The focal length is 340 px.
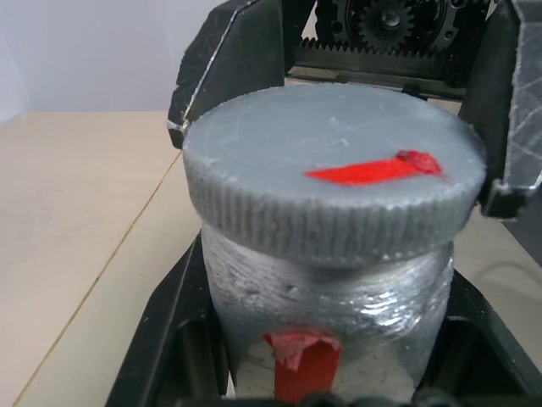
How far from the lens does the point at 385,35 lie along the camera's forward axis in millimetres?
106

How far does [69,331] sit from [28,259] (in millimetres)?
111

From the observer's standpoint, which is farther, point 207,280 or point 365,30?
point 365,30

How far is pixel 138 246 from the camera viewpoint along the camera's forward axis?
0.318m

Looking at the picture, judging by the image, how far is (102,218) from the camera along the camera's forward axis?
1.174 ft

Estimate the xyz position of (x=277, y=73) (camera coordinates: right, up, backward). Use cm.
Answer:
(0.2, 4.1, -10.3)

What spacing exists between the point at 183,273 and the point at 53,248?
32.0 centimetres

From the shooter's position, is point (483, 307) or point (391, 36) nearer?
point (483, 307)

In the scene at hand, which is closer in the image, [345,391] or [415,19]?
[345,391]

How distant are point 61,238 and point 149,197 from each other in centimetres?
9.7

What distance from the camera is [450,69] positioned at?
0.328ft

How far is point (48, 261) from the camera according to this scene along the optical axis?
30.9 cm

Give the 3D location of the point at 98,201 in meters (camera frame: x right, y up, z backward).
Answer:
(-0.199, 0.004, -0.385)

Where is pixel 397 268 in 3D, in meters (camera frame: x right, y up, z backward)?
(0.020, -0.010, -0.052)

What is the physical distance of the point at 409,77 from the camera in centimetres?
10.7

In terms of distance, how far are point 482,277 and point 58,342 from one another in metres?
0.342

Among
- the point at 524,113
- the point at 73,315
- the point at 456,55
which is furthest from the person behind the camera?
the point at 73,315

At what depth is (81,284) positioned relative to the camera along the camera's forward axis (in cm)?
28.3

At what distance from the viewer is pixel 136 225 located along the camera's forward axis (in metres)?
0.344

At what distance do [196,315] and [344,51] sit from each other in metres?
0.095

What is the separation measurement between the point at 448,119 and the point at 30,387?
0.280 metres

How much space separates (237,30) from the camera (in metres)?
0.068

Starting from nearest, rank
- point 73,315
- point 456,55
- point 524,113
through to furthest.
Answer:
point 524,113
point 456,55
point 73,315
